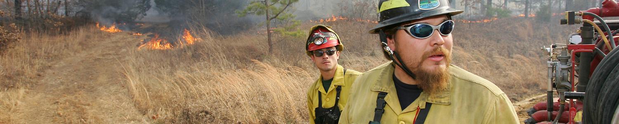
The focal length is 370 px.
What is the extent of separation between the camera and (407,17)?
1706 millimetres

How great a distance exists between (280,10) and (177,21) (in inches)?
331

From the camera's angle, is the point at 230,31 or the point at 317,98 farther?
the point at 230,31

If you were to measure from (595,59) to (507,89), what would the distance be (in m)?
6.55

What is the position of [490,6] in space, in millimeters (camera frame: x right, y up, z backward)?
(12296, 3780, -25188)

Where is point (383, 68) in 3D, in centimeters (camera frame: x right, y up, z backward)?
(39, -4, -197)

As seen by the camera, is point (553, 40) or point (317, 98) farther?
point (553, 40)

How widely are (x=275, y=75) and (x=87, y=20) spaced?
45.3ft

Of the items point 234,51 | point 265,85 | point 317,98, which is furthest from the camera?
point 234,51

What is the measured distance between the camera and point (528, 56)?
15164 mm

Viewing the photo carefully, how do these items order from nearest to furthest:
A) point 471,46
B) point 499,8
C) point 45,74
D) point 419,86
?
point 419,86 < point 45,74 < point 471,46 < point 499,8

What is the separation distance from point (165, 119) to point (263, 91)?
1.89 meters

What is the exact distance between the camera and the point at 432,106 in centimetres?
161

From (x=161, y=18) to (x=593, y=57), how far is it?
63.6ft

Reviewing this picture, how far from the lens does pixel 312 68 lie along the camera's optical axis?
10531 millimetres

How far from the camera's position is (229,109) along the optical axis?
6172 millimetres

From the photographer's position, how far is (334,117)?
2.90m

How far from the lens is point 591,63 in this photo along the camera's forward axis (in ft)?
11.7

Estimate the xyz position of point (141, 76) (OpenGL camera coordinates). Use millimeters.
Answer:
(-4281, -362, -9414)

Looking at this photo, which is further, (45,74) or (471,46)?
(471,46)

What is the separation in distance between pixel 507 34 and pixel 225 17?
15387 millimetres

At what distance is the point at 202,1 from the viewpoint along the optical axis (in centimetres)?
1839

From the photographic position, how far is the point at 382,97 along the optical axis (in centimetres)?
173
